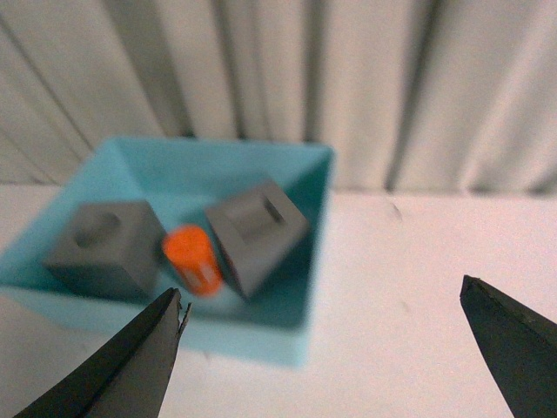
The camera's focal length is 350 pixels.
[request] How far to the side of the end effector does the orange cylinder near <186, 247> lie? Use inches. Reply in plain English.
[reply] Lining my fingers up with the orange cylinder near <186, 247> takes a sideways move of 4.0 in left.
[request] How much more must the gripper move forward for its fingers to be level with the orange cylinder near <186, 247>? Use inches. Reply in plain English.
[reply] In the gripper's forward direction, the gap from the tips to the orange cylinder near <186, 247> measures 8.1 in.
